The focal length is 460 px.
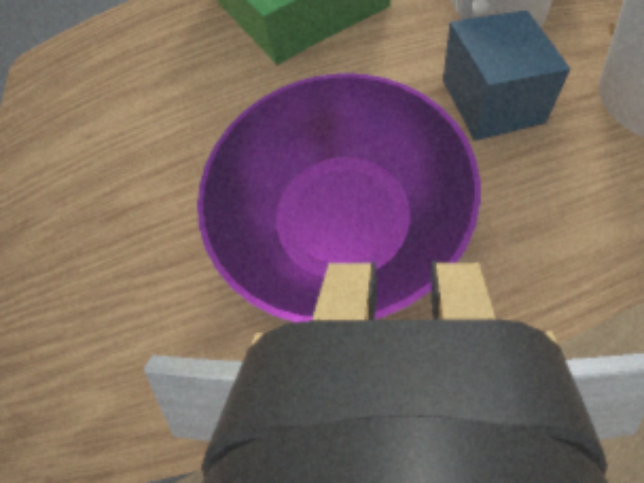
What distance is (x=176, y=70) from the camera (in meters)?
0.30

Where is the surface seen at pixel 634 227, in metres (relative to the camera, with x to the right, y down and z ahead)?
(0.172, -0.008, 0.212)

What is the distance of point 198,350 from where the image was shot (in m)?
0.22

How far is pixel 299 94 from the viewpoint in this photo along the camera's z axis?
231mm

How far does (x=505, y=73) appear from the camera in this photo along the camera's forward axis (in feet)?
0.66

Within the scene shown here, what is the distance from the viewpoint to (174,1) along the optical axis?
33.7 centimetres

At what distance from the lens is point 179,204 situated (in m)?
0.26

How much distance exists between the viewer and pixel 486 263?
0.22 meters

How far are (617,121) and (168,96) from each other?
0.30m

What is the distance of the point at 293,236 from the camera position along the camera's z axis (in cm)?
23.4

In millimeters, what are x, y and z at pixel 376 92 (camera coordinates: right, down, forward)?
(27, -77, 227)
